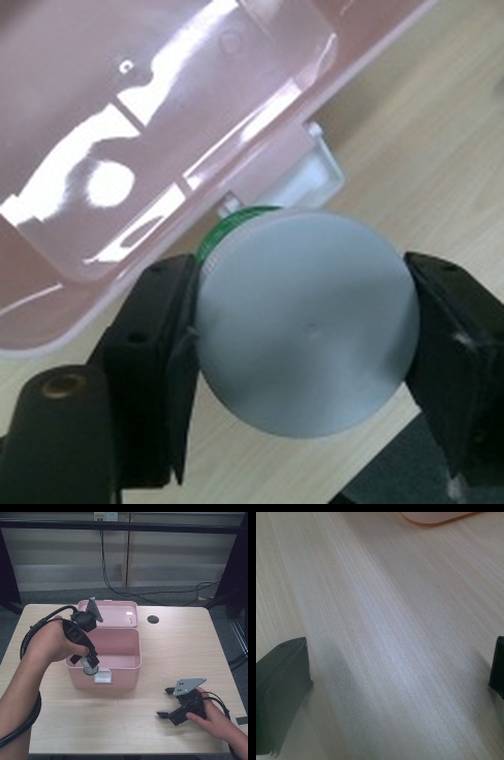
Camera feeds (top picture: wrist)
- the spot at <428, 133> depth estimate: 31.2 centimeters
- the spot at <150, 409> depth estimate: 7.4 centimeters
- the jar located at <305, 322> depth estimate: 9.1 centimeters
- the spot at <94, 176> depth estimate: 28.3 centimeters
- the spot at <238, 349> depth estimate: 9.1 centimeters
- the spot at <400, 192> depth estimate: 31.3 centimeters
